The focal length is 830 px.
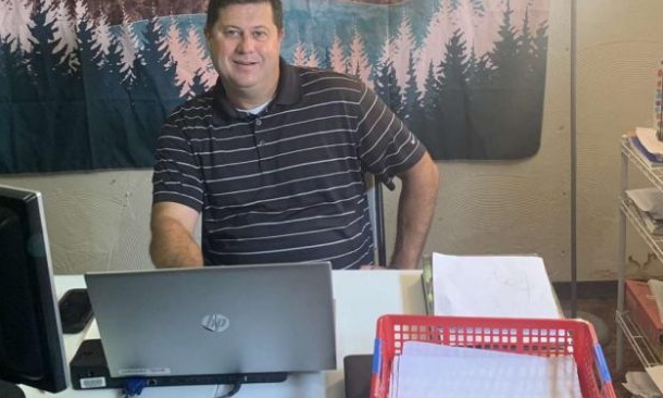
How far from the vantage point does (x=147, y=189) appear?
300 cm

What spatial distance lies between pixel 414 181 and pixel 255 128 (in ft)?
1.42

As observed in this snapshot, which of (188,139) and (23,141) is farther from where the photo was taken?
(23,141)

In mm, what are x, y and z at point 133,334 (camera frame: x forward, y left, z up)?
(1272, 302, -206)

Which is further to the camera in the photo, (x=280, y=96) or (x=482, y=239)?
(x=482, y=239)

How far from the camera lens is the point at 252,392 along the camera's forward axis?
1310 mm

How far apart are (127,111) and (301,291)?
1827mm

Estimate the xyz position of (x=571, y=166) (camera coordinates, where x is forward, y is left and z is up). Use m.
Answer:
(2.72, -0.79, 0.11)

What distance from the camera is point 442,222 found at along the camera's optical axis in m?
2.98

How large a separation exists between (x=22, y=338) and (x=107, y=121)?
5.97 ft

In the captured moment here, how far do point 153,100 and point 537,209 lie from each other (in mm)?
1403

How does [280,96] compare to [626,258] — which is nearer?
[280,96]

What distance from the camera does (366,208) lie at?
6.84 ft

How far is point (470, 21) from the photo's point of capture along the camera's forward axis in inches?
107

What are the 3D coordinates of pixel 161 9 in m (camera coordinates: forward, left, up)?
(2.75, 0.57, 0.63)

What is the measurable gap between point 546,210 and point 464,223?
0.97 ft

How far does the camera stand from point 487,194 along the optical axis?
294 cm

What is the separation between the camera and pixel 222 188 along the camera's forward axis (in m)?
1.98

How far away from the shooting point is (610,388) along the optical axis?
111 centimetres

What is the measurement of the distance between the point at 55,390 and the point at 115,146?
1.84 m

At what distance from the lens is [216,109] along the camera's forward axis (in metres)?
1.99
